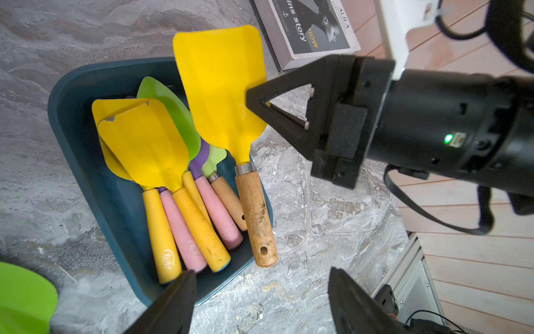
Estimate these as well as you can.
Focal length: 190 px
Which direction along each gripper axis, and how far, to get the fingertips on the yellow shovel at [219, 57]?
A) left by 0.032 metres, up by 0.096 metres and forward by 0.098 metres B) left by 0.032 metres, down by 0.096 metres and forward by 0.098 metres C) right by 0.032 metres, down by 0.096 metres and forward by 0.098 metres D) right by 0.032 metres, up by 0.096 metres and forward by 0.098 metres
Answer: A
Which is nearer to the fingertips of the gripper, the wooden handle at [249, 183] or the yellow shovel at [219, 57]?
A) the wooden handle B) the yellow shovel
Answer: A
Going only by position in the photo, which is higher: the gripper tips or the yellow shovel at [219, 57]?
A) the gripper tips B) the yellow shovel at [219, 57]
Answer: B
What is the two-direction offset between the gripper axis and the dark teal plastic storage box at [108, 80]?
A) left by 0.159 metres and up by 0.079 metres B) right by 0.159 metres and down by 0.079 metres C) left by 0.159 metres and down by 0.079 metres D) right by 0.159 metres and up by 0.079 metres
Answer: A
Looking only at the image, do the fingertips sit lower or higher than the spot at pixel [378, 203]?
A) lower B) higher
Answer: A
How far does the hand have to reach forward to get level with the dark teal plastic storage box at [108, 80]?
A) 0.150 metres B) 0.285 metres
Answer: A
